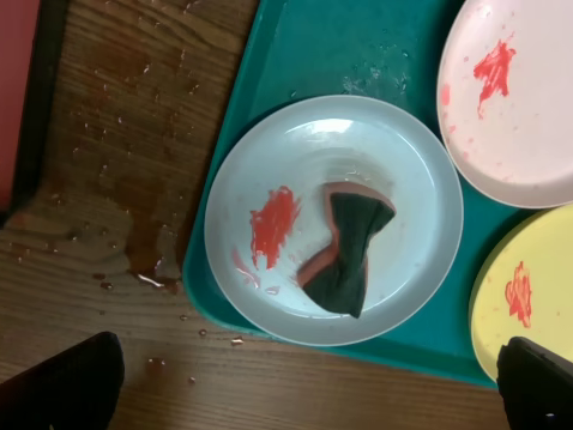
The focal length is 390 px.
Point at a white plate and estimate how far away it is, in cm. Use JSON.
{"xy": [338, 138], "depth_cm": 27.6}
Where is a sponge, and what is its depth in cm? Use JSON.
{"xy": [360, 210], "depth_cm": 26.4}
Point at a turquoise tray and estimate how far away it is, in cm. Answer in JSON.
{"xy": [330, 47], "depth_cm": 26.0}
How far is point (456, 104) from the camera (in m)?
0.27
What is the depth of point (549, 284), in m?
0.34
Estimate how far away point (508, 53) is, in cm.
26.8
